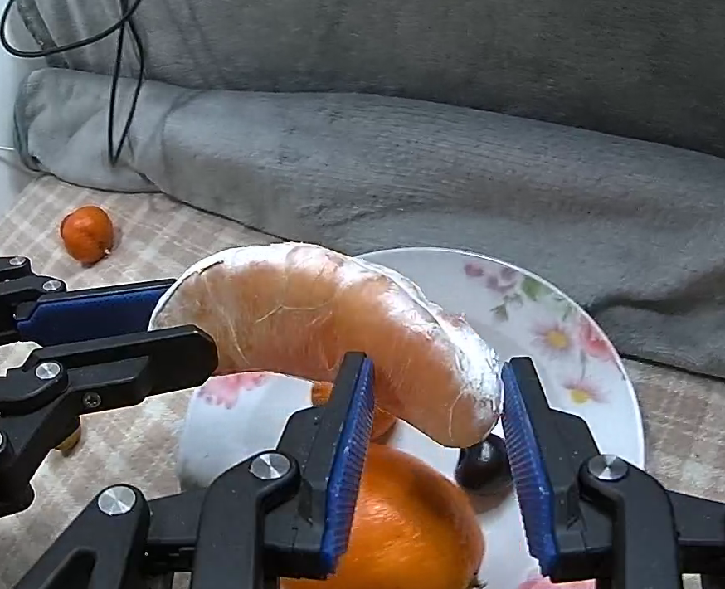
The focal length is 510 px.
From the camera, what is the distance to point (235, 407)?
0.216m

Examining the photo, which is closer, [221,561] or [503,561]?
[221,561]

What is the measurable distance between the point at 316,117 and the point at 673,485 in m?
0.240

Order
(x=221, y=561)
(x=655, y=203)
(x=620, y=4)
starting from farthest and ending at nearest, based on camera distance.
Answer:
(x=655, y=203) > (x=620, y=4) > (x=221, y=561)

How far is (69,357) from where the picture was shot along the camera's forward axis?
0.388 ft

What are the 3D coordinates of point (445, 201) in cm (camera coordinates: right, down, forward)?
(3.8, -4.3, 23.0)

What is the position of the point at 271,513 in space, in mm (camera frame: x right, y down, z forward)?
(-16, 36, 77)

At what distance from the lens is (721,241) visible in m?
0.157

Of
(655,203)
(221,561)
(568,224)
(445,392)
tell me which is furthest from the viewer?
(568,224)

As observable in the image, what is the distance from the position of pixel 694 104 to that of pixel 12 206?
582 mm

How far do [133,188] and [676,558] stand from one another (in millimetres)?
417

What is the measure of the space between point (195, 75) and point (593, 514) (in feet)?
1.168

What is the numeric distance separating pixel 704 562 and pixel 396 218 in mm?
204

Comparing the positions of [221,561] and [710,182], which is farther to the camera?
[710,182]

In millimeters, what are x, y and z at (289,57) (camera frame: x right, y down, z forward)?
(-44, -131, 262)

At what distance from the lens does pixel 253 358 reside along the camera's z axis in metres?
0.145

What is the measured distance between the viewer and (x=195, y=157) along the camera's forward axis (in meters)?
0.300

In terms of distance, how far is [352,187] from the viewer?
0.806 ft

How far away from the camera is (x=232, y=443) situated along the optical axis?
0.208 meters

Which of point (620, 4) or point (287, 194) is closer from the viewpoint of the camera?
point (620, 4)

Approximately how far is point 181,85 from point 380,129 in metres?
0.204

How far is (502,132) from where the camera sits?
0.203m

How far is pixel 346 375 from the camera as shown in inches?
4.47
